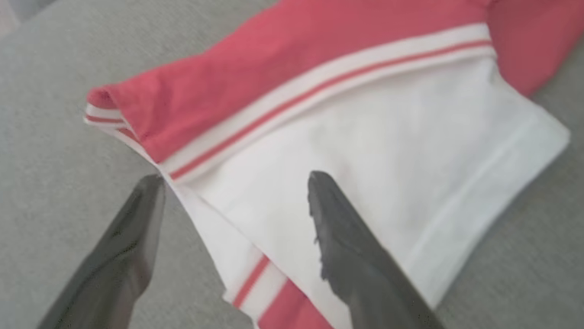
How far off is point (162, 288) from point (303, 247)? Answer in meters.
0.071m
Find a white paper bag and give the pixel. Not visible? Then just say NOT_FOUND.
NOT_FOUND
